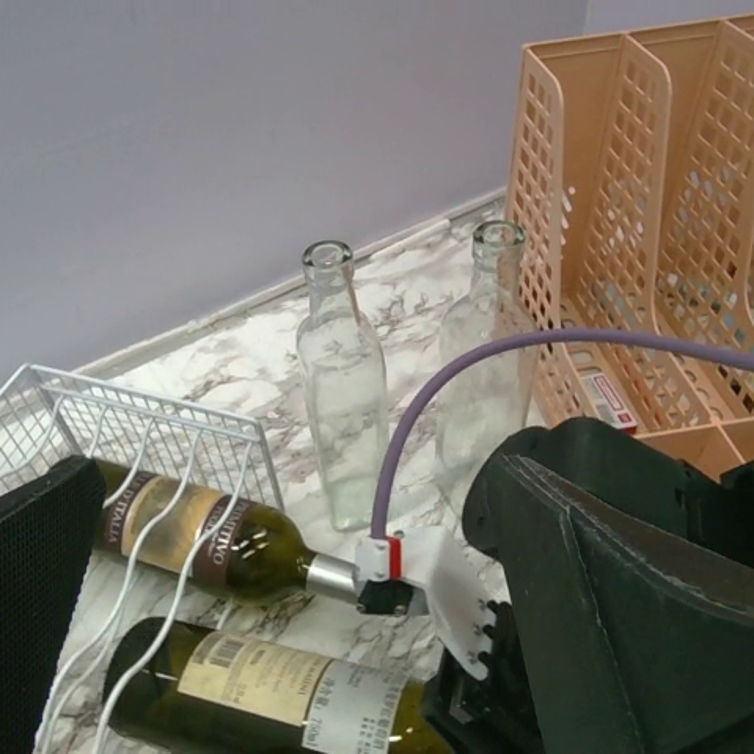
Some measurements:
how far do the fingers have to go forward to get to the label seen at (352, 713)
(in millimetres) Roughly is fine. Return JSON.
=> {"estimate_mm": 17}
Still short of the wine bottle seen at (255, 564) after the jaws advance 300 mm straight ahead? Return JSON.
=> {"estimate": false}
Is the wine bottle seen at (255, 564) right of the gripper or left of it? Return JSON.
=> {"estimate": "left"}
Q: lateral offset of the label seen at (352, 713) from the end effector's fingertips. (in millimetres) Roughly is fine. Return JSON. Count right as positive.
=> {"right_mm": 20}
